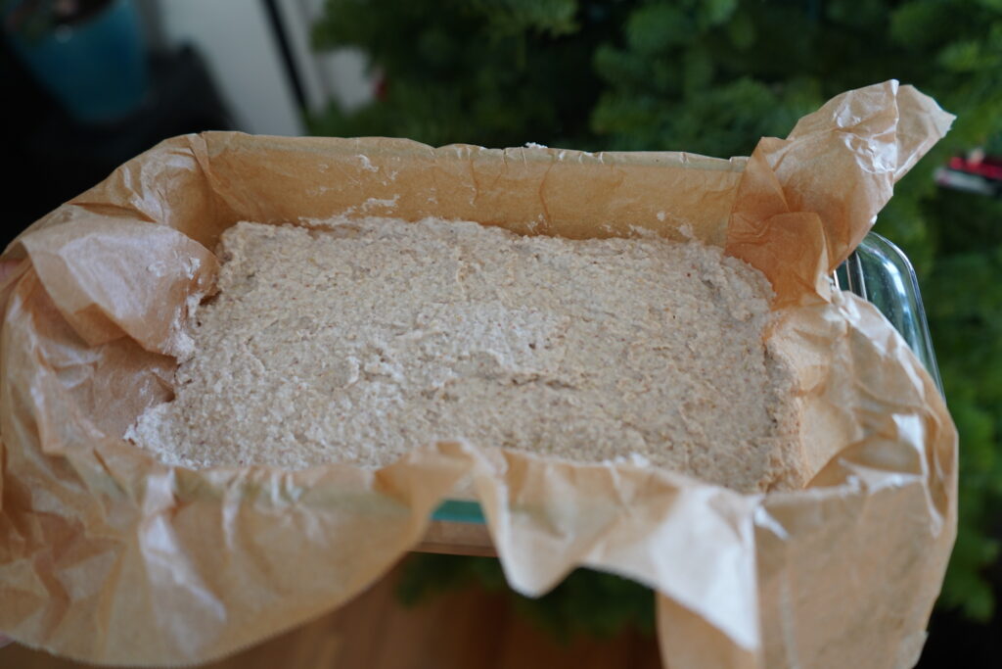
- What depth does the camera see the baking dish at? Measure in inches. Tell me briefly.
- I'd say 16.7 in.
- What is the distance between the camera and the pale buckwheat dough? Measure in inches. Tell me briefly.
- Around 16.7 in.
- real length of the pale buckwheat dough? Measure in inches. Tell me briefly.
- Around 7.7 in long.
